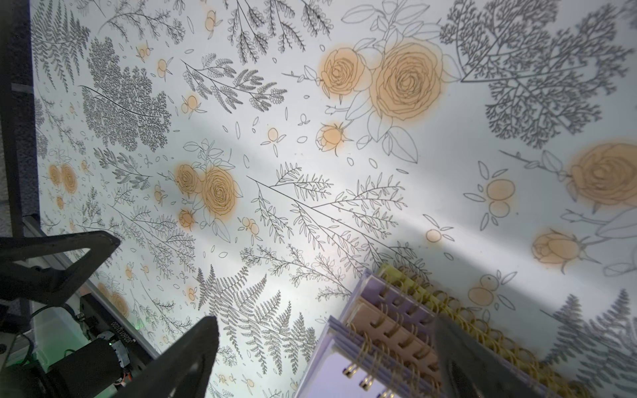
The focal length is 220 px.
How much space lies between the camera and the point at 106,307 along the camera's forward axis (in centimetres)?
32.9

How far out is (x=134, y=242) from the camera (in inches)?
10.75

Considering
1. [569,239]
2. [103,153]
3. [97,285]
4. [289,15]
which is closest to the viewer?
[569,239]

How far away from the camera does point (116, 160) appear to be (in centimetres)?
25.9

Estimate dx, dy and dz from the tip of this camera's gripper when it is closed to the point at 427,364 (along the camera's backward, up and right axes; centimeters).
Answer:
(-1.9, -2.8, 5.3)

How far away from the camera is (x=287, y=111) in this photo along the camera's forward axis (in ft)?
0.540

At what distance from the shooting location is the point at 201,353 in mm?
85

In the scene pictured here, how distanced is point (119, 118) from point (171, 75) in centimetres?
9.5

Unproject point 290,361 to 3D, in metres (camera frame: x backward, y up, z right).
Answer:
(-0.206, -0.138, -0.029)

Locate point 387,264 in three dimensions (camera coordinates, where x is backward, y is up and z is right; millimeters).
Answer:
(-150, -40, 44)

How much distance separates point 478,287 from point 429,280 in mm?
27

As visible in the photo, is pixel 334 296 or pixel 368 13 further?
pixel 334 296

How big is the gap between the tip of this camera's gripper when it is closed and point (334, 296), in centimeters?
8.3

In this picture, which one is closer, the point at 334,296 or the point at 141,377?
the point at 141,377

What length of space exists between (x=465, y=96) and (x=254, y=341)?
0.252m

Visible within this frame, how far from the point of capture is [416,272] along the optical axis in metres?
0.148

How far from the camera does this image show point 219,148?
0.642 ft

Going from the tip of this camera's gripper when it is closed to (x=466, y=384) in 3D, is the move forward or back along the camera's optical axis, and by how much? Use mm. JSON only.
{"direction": "back", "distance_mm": 17}

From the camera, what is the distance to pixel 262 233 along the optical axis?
0.193 metres

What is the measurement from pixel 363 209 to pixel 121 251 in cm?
32.3

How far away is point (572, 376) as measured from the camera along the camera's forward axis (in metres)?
0.124

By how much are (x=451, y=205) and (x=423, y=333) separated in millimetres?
70

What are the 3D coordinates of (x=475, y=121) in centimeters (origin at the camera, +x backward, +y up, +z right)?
(-12.2, 4.1, 8.4)

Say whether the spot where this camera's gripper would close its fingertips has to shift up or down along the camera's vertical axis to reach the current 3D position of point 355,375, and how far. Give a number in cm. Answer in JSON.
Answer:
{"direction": "down", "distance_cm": 2.3}

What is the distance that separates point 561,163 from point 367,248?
11.1 cm

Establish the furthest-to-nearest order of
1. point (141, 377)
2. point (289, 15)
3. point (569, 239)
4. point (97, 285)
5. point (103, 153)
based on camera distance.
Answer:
1. point (97, 285)
2. point (103, 153)
3. point (289, 15)
4. point (569, 239)
5. point (141, 377)

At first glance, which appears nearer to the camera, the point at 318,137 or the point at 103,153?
the point at 318,137
